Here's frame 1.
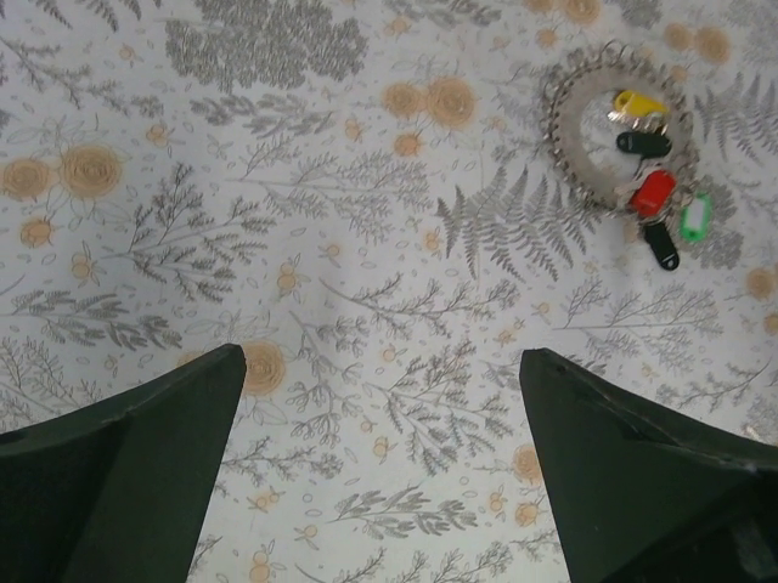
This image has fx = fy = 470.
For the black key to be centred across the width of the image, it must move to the left.
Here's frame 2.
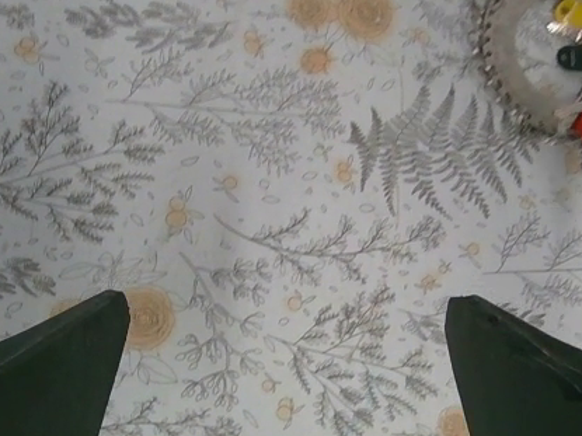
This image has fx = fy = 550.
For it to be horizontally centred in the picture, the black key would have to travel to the left.
